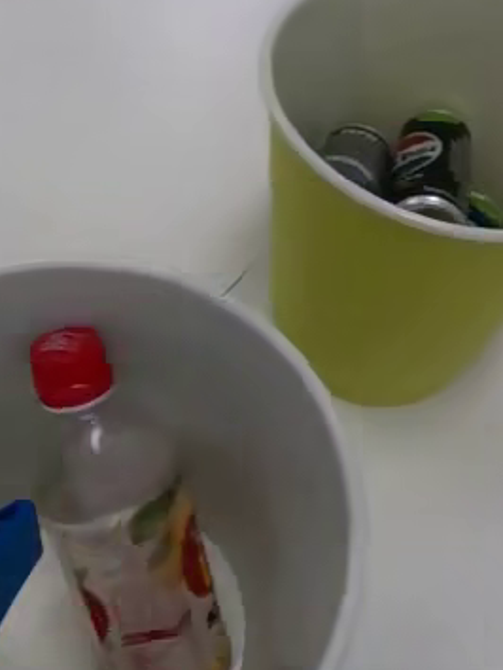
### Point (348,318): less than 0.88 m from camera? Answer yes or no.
Yes

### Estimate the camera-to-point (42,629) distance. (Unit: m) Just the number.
0.432

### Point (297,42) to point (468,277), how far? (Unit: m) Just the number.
0.167

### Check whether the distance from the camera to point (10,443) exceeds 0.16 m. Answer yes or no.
Yes

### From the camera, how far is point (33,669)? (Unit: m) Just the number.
0.421

